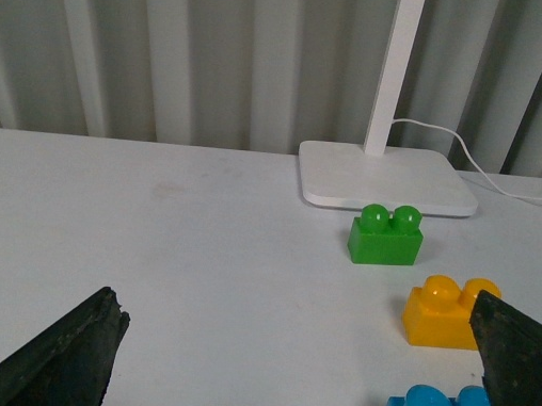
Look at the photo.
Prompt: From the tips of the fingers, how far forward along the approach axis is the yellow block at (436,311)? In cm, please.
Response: 17.5 centimeters more.

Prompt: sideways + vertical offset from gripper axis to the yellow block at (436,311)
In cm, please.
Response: Shift it 13.6 centimeters to the right and 15.9 centimeters down.

